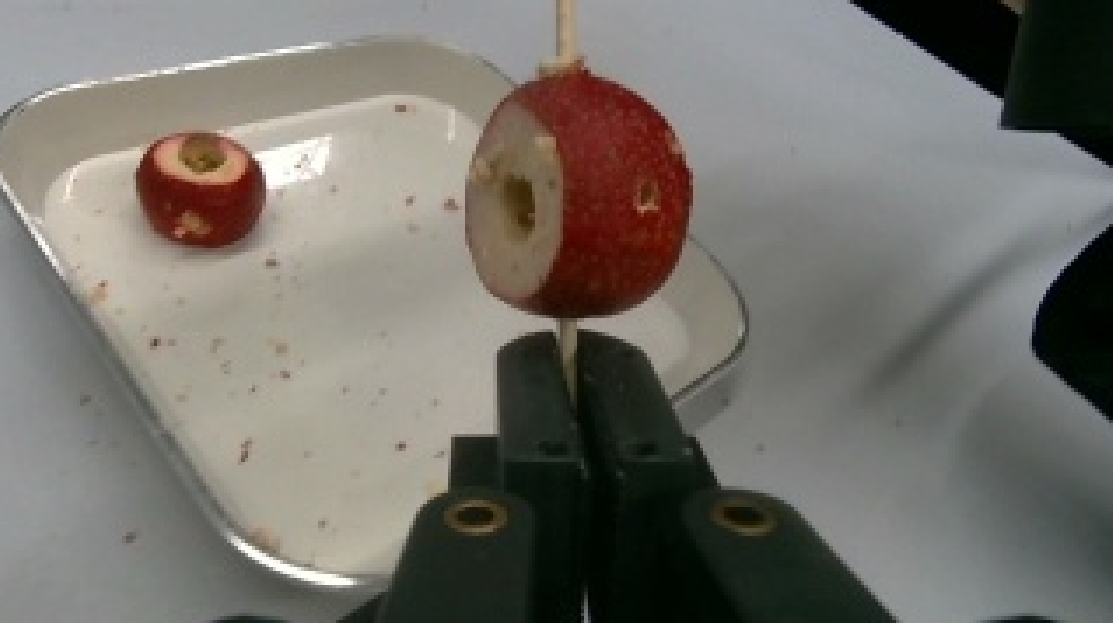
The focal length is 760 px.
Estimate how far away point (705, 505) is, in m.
0.07
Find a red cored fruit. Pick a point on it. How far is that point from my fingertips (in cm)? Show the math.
Where the fingertips would meet: at (551, 404), depth ≈ 11.4 cm
Red cored fruit: at (201, 176), depth ≈ 17.6 cm
Forward = object depth − fingertip depth = 17.6 − 11.4 = 6.2 cm
Right of the fingertips ≈ -7.6 cm
Down from the fingertips ≈ -4.9 cm
Total distance = √(forward² + right² + down²) = √(6.2² + (-7.6)² + (-4.9)²) = 11.0 cm
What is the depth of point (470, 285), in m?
0.20
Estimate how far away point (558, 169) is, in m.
0.08
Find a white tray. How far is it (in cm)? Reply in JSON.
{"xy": [299, 344], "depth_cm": 17.6}
